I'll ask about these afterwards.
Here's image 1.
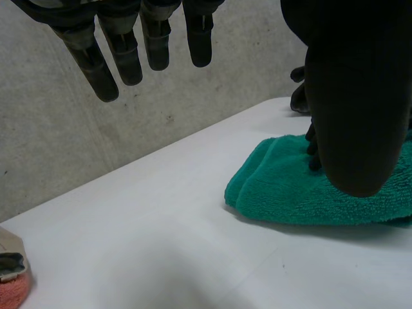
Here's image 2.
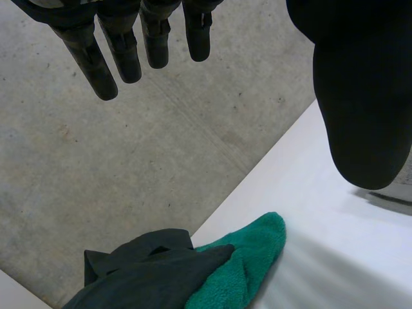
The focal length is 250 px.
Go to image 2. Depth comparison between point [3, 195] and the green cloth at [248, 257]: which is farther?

point [3, 195]

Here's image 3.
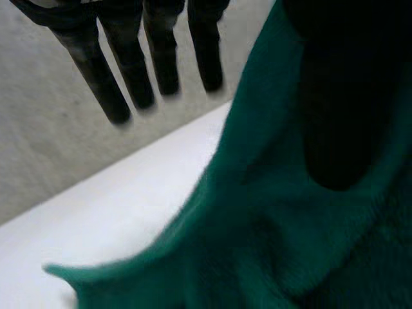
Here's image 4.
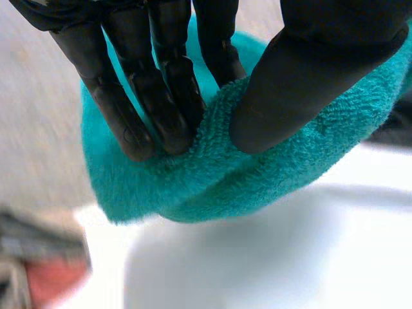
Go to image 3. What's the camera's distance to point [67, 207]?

46.0 cm

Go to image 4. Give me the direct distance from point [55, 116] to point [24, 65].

12.9 cm

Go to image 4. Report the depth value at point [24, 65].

58.1 cm

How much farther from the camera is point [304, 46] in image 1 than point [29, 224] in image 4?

76.1 cm

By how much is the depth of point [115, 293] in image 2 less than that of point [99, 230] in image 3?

5.9 cm

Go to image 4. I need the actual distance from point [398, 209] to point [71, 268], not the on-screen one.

41.9 cm

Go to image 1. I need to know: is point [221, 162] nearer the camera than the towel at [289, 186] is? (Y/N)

N

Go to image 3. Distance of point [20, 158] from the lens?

51.7 cm

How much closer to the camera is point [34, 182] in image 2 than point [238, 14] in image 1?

26.6 cm

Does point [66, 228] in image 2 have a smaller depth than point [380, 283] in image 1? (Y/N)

N

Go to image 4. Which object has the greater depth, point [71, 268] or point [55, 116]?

point [55, 116]

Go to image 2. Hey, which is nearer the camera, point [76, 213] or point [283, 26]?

point [76, 213]

